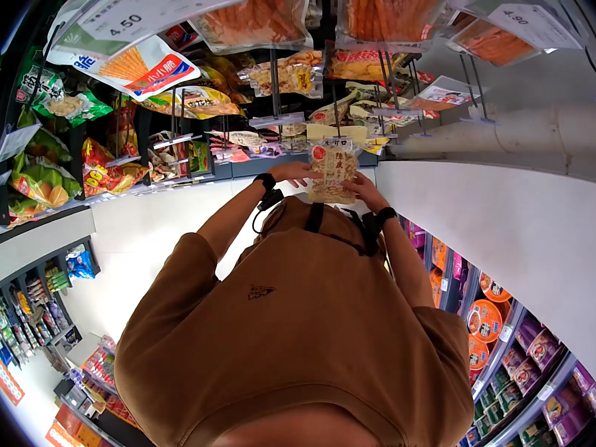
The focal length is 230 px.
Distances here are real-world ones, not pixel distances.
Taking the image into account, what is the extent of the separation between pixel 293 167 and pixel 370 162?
0.819 meters

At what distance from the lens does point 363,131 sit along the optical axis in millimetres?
613

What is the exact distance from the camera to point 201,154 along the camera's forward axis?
0.977 meters

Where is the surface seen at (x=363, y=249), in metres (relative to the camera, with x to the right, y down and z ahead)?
(0.149, 0.059, 0.513)

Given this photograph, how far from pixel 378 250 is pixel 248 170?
1.016m

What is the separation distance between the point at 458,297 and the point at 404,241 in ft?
2.348

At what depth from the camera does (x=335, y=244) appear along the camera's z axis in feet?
1.422

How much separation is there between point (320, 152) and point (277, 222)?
26.8 centimetres

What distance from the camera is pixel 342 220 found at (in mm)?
557

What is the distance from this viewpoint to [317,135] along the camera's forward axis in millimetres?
645

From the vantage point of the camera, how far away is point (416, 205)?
844 millimetres

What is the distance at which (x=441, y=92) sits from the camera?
351 millimetres

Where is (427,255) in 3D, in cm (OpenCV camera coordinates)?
(69.6, 17.7, 109.5)

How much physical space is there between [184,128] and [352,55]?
75.5 cm

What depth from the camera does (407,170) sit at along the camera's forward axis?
2.870ft

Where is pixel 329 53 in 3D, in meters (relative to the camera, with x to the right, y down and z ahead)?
(0.061, -0.355, 0.382)

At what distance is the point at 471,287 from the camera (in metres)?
0.691
